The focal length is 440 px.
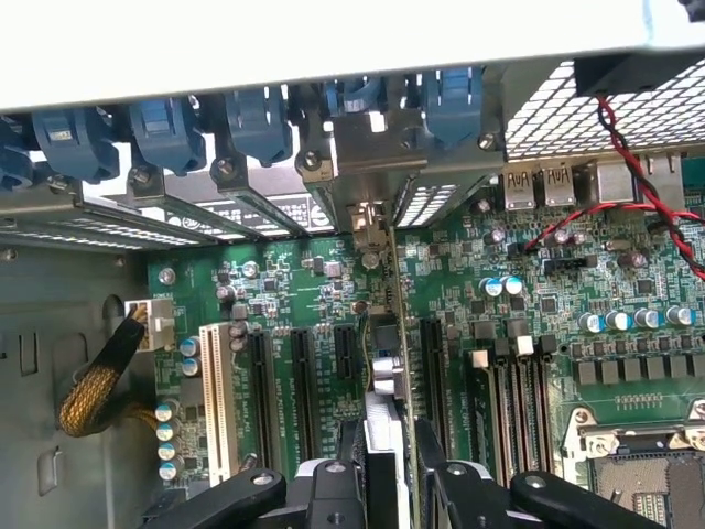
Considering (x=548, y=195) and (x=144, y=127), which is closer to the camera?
(x=144, y=127)

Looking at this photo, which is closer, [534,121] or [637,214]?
[534,121]

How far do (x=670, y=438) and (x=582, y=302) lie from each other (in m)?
0.074

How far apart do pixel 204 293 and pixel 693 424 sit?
240 mm

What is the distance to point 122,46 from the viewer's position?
2.37 inches

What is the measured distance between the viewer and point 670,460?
20.0 centimetres

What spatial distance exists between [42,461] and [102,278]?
7.6 cm

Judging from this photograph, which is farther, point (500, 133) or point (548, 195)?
point (548, 195)

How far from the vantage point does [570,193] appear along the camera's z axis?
0.192 metres

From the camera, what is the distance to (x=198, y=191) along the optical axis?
0.115 m

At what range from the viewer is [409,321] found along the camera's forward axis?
20.9 centimetres

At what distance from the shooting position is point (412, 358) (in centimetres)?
20.7

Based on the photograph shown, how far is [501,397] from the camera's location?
20.1 cm

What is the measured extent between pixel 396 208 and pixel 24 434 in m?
0.146

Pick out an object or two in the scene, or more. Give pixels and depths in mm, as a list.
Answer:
- motherboard (530,332): 206 mm

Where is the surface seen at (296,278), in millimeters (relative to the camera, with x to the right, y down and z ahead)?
(-27, 4, 212)

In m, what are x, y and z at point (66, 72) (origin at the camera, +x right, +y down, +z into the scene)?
(-0.040, -0.028, 0.060)

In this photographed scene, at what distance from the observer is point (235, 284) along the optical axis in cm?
21.3
